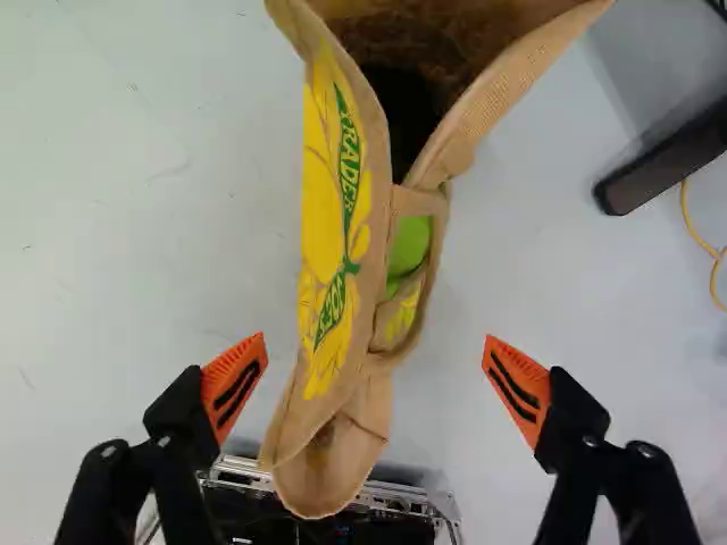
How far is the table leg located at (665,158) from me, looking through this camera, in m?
~0.422 meters

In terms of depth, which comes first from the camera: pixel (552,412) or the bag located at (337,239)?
pixel (552,412)

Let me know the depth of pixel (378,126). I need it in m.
~0.166 meters

